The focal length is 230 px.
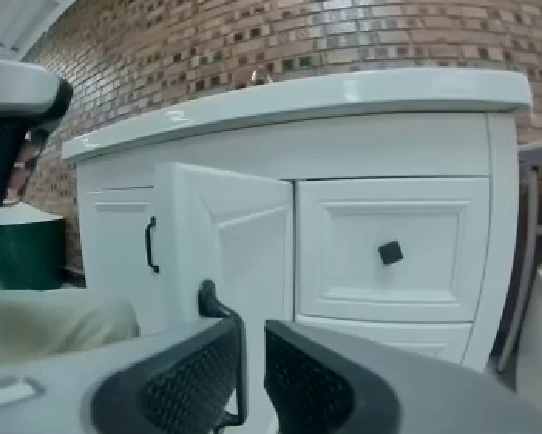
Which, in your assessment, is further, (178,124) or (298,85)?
(178,124)

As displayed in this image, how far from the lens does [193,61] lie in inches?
35.38

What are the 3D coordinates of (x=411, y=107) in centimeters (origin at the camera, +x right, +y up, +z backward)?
(19.8, 14.9, -28.0)

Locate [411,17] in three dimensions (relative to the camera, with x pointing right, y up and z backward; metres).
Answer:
(0.554, 0.739, -0.637)

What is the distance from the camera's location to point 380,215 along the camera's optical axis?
326 millimetres

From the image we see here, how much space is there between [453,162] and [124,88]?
1.459 m

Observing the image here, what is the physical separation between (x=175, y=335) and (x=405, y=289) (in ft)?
1.150

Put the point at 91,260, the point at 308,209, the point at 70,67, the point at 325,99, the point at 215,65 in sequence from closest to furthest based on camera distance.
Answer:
the point at 325,99 → the point at 308,209 → the point at 91,260 → the point at 215,65 → the point at 70,67

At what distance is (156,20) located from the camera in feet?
3.062

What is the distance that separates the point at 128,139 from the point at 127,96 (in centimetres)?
94.0

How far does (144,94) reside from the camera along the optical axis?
3.267 ft

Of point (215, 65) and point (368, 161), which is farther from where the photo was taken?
point (215, 65)

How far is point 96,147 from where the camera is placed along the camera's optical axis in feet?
1.449

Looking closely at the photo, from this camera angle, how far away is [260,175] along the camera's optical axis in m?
0.373

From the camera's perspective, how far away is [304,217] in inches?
14.18

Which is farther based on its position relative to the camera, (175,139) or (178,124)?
(175,139)

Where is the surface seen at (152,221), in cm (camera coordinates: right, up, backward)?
(-25.0, -1.2, -45.3)

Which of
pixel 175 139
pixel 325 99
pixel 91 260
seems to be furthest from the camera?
pixel 91 260

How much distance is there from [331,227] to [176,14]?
52.24 inches

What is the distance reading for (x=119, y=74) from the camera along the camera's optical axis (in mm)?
1038

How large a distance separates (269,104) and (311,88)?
0.064 meters

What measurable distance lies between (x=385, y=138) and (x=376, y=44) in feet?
2.243

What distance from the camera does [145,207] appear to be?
46.6 centimetres
